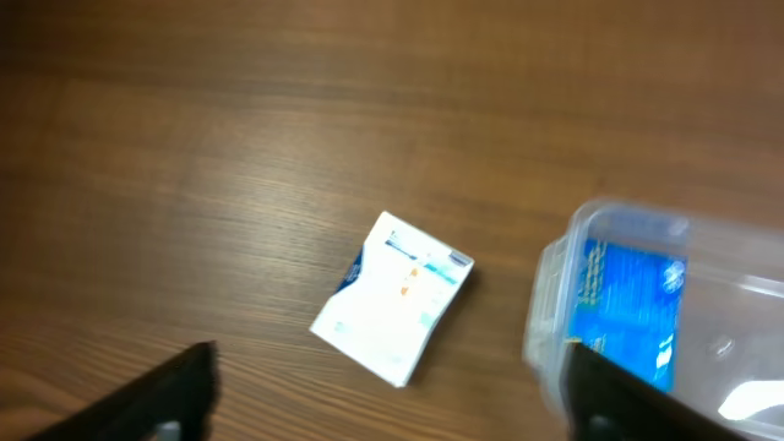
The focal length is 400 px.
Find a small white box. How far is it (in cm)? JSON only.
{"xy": [380, 316], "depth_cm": 29.5}
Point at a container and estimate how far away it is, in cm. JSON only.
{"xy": [723, 361], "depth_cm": 31.4}
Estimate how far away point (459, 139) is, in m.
0.369
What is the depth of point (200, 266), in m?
0.362
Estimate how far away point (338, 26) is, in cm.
40.3
